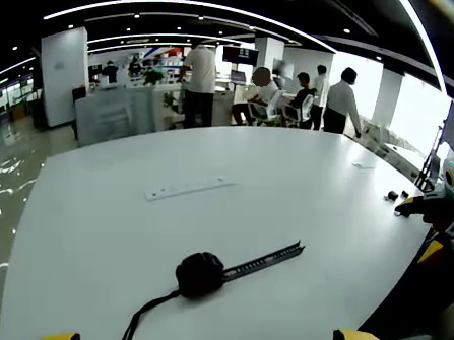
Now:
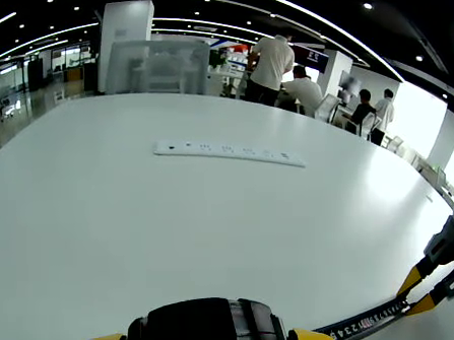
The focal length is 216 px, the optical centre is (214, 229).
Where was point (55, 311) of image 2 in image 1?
[137, 283]
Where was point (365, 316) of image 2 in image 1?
[268, 256]
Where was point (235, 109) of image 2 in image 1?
[184, 140]
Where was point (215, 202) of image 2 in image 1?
[188, 220]
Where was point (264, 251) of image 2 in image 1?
[215, 237]
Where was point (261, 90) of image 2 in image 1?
[198, 98]
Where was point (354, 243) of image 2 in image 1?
[265, 222]
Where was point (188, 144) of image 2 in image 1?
[162, 189]
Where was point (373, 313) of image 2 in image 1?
[274, 253]
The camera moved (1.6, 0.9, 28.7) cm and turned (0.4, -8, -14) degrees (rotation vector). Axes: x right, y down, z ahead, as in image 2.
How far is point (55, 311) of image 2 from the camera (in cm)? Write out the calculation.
In image 1: (137, 283)
Lens distortion: too large to triangulate
Depth ≈ 13.6 cm
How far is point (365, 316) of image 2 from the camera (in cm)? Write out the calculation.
In image 1: (268, 256)
Lens distortion: too large to triangulate
Depth ≈ 16.9 cm
